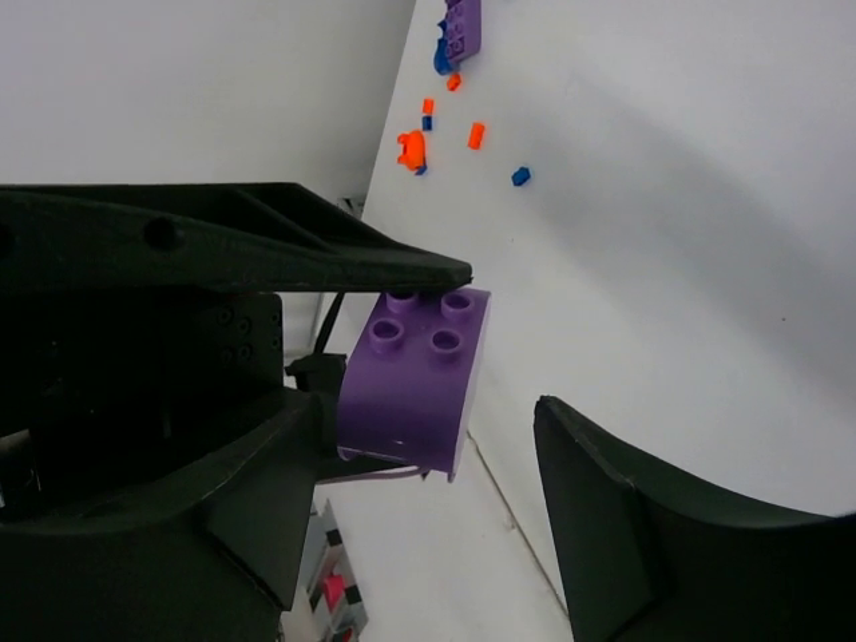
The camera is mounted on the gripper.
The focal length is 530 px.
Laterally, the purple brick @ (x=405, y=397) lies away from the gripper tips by 0.005 m to the left.
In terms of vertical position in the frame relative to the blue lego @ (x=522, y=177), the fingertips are further down.
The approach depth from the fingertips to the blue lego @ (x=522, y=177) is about 0.318 m.
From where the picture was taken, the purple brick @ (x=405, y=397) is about 0.131 m away.
